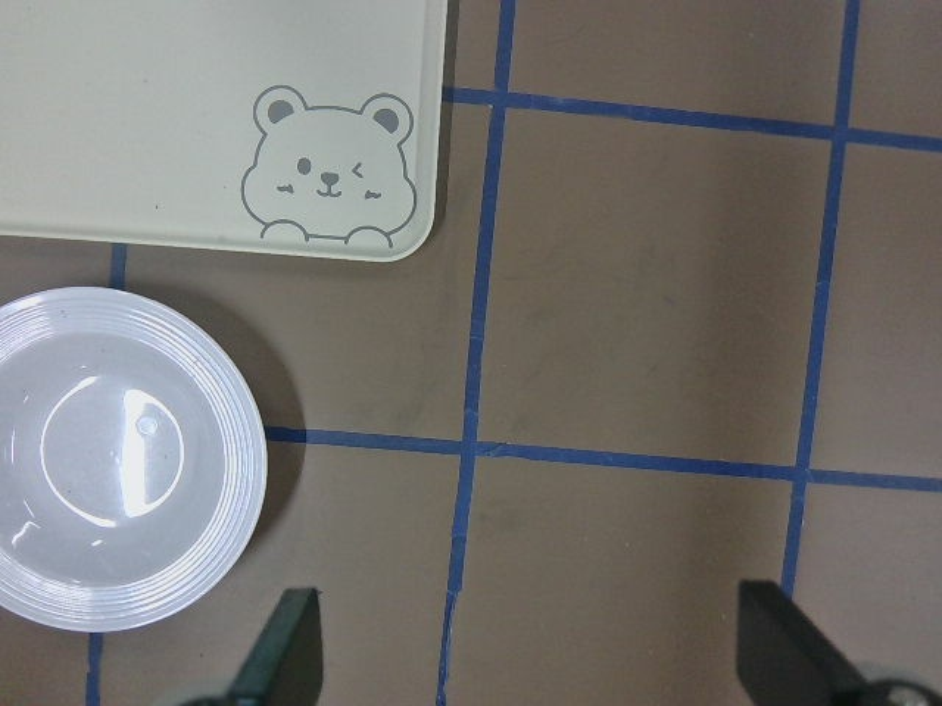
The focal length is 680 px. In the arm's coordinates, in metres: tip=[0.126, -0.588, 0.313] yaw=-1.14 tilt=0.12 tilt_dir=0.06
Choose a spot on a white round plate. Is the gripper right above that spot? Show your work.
White round plate: pixel (133, 434)
Spot straight below the gripper: (474, 435)
Offset right in the picture ≈ -0.230 m
Offset up in the picture ≈ 0.007 m
Picture right, in the arm's axes = (cos(yaw), sin(yaw)) = (cos(-1.14), sin(-1.14)) = (0.418, -0.909)
Picture up, in the arm's axes = (-sin(yaw), cos(yaw)) = (0.909, 0.418)
Move = offset right × picture right + offset up × picture up = -0.230 × (0.418, -0.909) + 0.007 × (0.909, 0.418) = (-0.090, 0.212) m
New position = tip + move = (0.126, -0.588) + (-0.090, 0.212) = (0.036, -0.376) m
Length of the move = √((-0.090)² + 0.212²) = 0.230 m
Lined up (within 0.02 m)? 0.230 ≥ 0.02, so no
